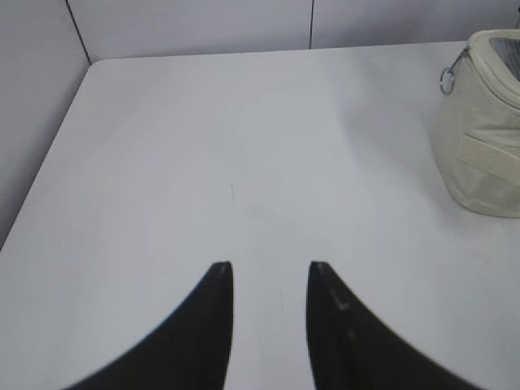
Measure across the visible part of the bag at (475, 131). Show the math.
Real span ≈ 19.3 cm
Edges: (475, 33), (475, 210)
Span in pixels = 210 - 33 = 177 px
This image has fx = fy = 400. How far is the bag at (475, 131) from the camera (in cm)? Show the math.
Distance = focal length · real span / span in pixels = 400 · 19.3 / 177 = 43.6 cm
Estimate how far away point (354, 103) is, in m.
0.600
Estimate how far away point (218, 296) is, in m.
0.094
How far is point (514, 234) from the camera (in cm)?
42.9
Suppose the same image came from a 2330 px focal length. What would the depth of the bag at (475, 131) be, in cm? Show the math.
Distance = focal length · real span / span in pixels = 2330 · 19.3 / 177 = 254.1 cm
